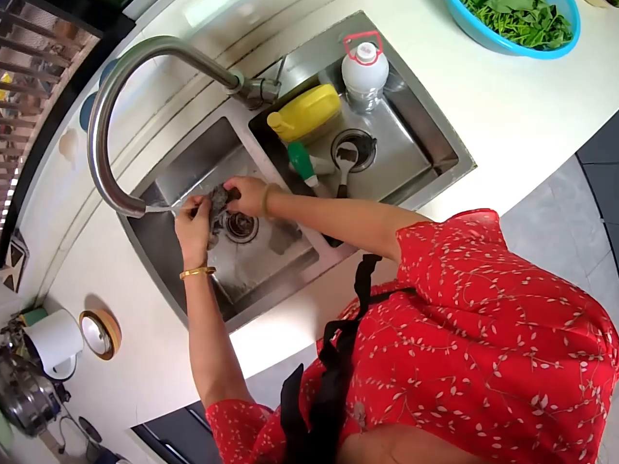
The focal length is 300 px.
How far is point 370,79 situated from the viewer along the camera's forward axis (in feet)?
1.580

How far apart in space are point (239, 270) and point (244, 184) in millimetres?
424

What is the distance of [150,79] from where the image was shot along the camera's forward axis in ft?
1.501

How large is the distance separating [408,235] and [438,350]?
130 millimetres

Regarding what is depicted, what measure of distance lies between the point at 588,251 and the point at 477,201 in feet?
4.483

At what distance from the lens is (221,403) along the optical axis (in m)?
0.312

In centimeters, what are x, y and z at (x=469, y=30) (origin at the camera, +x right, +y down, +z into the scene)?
(29.6, -39.5, 42.0)

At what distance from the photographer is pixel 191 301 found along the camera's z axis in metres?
0.401

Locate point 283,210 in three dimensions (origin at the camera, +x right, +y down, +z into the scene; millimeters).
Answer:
(-36, -30, 420)

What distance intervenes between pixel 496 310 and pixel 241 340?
58.4 cm

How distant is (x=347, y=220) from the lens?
362mm

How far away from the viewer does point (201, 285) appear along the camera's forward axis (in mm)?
415

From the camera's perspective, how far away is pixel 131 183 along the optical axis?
0.617 m

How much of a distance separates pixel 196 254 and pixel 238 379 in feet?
0.615

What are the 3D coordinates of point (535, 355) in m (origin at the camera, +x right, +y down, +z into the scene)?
(0.110, 0.066, 0.109)

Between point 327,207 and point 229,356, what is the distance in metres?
0.245

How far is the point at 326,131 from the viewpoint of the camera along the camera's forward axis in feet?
2.385

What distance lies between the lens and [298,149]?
0.524 m
